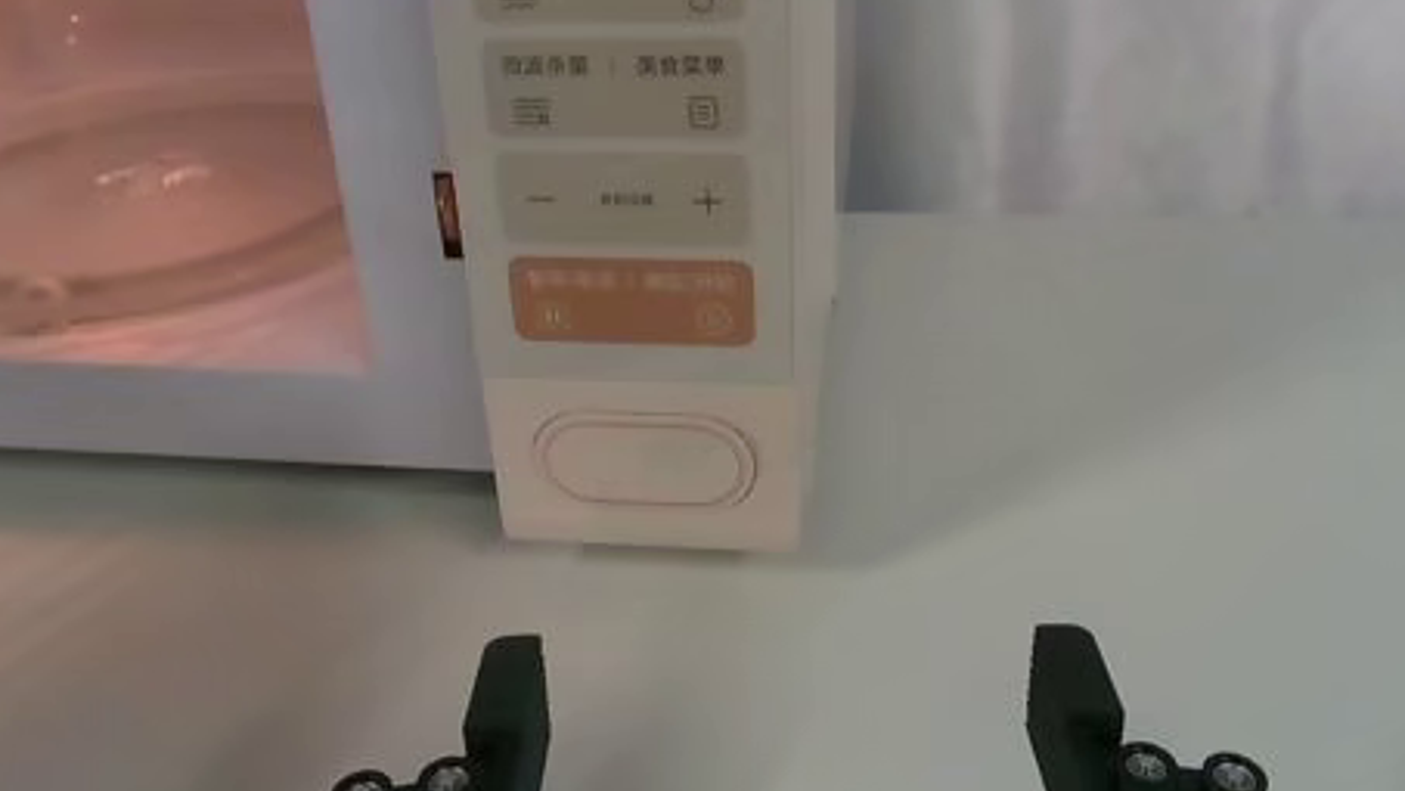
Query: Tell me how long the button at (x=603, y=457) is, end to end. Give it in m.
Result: 0.056 metres
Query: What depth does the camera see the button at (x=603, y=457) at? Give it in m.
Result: 0.312 metres
